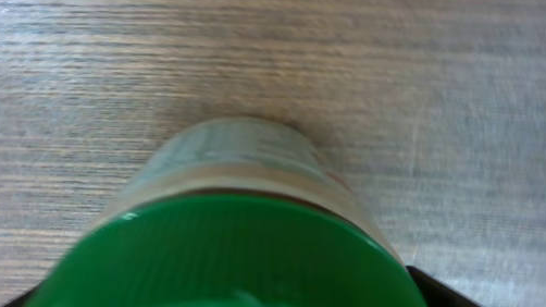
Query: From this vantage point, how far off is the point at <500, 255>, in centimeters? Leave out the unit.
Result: 12.8
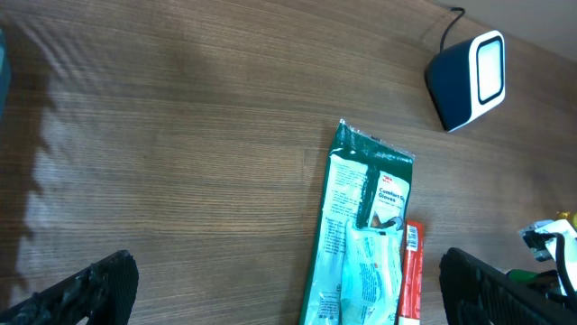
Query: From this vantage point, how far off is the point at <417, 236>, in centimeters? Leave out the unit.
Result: 39.4
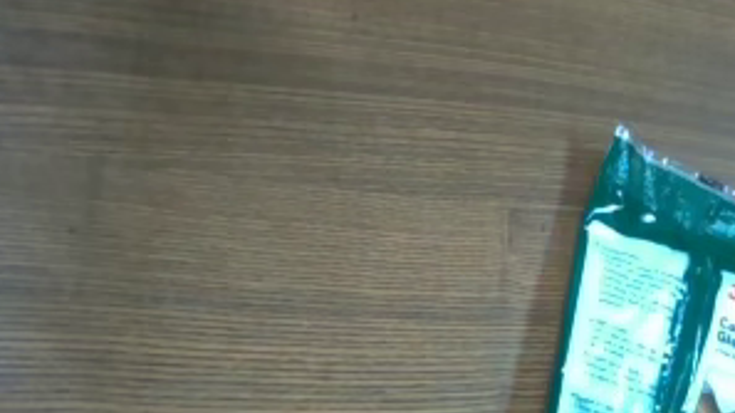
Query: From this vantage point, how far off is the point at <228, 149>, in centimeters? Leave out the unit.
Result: 31.8
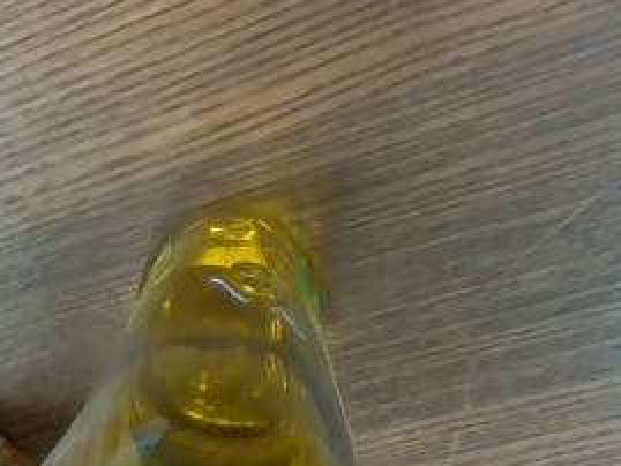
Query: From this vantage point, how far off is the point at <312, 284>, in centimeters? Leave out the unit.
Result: 19.2
